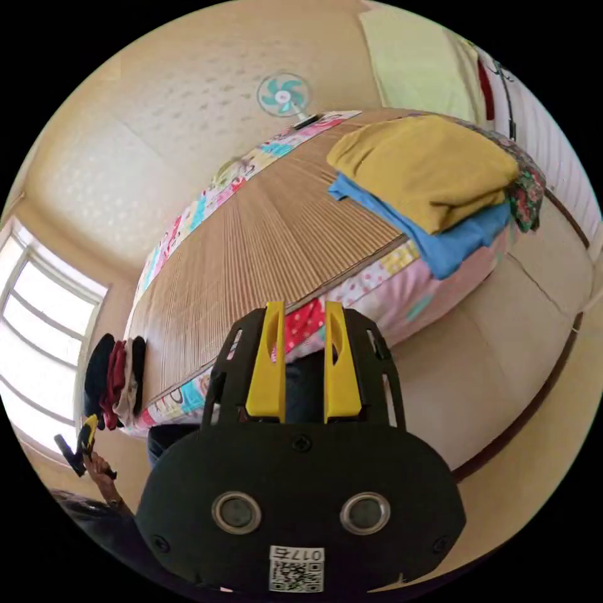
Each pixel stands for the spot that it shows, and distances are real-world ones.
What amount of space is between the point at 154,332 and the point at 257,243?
0.536 meters

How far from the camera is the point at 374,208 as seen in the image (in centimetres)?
25.3

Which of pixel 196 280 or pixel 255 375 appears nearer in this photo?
pixel 255 375

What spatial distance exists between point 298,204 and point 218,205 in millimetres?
569

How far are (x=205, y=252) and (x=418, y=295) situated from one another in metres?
0.602

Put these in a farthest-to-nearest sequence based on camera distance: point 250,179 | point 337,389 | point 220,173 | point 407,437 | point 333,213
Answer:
point 220,173, point 250,179, point 333,213, point 337,389, point 407,437

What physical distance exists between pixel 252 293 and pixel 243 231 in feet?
0.781

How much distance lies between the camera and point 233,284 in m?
0.360

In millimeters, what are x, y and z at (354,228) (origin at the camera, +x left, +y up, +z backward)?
(-92, 131, -268)

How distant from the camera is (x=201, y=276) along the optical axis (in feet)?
1.538

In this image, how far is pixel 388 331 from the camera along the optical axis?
0.278 m

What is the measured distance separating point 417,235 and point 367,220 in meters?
0.090

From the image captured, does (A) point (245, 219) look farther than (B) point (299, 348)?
Yes

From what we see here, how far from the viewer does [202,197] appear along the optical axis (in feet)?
3.385

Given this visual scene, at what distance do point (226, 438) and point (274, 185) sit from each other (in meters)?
0.636

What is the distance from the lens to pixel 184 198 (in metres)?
1.097

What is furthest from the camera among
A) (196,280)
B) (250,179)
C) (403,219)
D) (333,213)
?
(250,179)

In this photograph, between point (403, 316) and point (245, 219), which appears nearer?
point (403, 316)

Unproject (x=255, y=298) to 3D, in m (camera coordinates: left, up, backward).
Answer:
(0.075, 0.016, -0.304)

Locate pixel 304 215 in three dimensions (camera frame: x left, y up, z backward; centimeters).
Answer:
(-1.2, 19.3, -34.4)

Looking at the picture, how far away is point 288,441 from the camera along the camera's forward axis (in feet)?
0.146

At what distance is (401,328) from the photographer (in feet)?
0.950

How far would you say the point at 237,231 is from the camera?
1.540 ft
